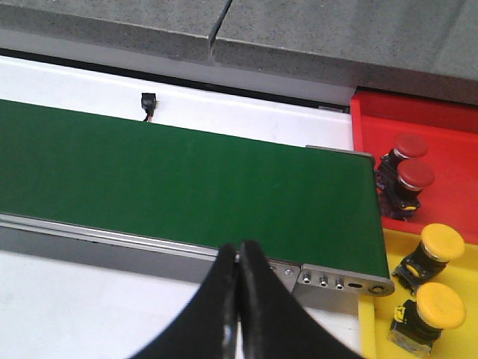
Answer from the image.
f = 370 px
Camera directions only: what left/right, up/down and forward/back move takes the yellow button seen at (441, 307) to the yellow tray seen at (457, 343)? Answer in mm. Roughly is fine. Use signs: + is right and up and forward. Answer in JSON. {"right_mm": 48, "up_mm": -56, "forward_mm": 57}
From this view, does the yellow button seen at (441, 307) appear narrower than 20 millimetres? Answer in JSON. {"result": false}
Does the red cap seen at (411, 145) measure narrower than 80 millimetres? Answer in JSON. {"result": true}
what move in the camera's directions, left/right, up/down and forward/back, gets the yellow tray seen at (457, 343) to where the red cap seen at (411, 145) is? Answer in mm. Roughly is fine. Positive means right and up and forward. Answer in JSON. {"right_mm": -11, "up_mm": 193, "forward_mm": 72}
